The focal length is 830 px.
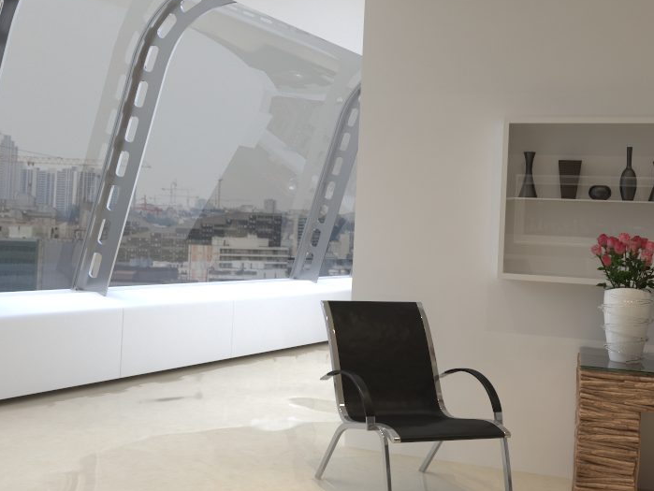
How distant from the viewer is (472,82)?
5.02 m

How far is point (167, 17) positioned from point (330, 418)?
11.0 ft

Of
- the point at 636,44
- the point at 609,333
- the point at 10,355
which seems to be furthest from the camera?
the point at 10,355

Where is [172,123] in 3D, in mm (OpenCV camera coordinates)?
(-1367, -1077, 7239)

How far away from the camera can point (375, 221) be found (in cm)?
520

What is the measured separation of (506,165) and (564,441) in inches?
63.5

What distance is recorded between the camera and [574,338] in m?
4.88

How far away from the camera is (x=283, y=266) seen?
968 cm

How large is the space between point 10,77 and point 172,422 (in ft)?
8.70

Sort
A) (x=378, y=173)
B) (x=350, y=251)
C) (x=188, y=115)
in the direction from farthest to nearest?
(x=350, y=251)
(x=188, y=115)
(x=378, y=173)

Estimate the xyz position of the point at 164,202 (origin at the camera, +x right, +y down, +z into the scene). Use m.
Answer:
(-1.49, -0.39, 7.51)

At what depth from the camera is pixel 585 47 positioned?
4.84 meters

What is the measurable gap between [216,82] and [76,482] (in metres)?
4.32

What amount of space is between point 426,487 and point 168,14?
409 centimetres

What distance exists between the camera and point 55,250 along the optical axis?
658cm

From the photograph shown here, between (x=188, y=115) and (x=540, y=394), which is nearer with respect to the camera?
(x=540, y=394)

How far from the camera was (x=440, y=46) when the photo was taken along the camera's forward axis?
507 centimetres

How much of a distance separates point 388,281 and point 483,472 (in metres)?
1.22

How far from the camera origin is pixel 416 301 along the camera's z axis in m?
5.13

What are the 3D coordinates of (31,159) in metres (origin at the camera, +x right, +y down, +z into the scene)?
(-2.21, -0.64, 6.05)

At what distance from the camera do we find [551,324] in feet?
16.1

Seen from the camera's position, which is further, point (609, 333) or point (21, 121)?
point (21, 121)
